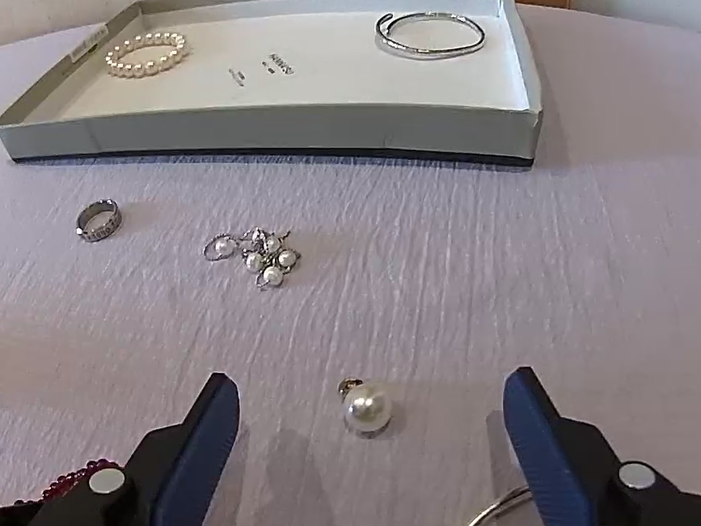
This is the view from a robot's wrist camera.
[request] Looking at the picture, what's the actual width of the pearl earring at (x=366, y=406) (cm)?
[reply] Approximately 1.4 cm
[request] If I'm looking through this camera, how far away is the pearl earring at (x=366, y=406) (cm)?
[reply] Approximately 13.7 cm
